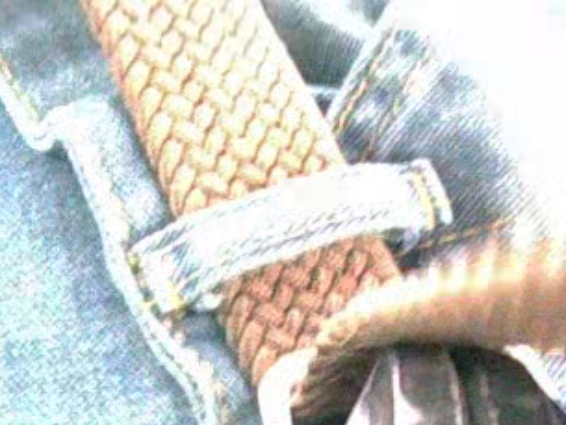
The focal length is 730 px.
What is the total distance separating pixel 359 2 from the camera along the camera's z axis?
146mm

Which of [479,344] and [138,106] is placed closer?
[479,344]

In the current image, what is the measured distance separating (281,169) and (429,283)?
4.4cm

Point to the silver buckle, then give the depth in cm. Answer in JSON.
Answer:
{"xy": [281, 405], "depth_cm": 9.8}

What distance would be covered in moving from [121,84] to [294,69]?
2.9cm

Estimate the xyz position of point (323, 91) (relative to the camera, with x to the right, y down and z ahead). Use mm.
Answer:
(8, -22, 135)

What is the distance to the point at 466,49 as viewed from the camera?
0.135m

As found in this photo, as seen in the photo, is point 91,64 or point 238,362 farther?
point 91,64

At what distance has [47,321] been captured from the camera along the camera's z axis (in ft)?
0.378

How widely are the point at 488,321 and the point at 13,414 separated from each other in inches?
2.73

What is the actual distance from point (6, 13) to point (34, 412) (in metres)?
0.078

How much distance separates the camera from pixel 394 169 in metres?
0.119

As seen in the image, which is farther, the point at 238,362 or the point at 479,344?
the point at 238,362

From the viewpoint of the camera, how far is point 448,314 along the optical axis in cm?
7.7

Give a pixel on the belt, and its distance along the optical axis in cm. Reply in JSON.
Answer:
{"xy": [205, 62], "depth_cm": 12.8}

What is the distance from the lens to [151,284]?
113 mm

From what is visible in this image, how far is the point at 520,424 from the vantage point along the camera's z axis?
6.9 cm

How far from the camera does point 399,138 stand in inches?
4.98

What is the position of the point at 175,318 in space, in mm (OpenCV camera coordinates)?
(-15, 16, 111)
